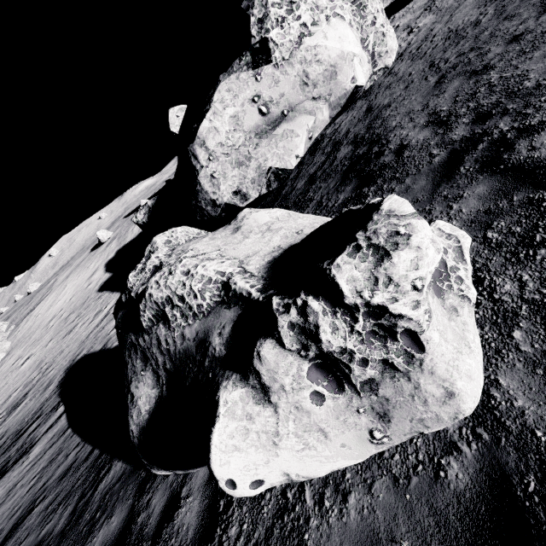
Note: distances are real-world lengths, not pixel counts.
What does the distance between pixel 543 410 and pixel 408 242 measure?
168cm

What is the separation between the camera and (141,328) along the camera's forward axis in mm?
4461

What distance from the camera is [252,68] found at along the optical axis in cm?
1264

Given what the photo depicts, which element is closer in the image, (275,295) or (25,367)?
(275,295)

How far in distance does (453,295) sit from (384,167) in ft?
19.5

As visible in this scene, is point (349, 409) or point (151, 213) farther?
point (151, 213)

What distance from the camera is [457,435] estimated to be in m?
2.36

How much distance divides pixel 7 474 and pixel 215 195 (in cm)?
1580

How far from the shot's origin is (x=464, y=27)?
11109mm

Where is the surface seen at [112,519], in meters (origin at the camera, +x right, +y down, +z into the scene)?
(-2.86, 4.37, 4.85)

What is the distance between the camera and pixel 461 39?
1030cm

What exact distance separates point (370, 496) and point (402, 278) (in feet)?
6.75

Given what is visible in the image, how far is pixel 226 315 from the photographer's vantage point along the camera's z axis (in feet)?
10.8

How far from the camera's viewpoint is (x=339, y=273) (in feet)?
7.05

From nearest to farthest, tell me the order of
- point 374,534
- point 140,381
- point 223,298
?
point 374,534, point 223,298, point 140,381

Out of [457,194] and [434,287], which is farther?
[457,194]

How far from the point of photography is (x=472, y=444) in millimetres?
2250

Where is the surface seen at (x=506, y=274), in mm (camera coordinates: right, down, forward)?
(2636, 14, 3084)

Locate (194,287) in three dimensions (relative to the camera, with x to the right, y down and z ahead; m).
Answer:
(-1.03, 0.20, 3.60)

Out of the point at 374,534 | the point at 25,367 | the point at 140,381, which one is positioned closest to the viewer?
the point at 374,534

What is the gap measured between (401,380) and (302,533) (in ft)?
6.12

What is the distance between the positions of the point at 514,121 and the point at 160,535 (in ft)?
28.8

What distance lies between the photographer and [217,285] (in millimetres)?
3609
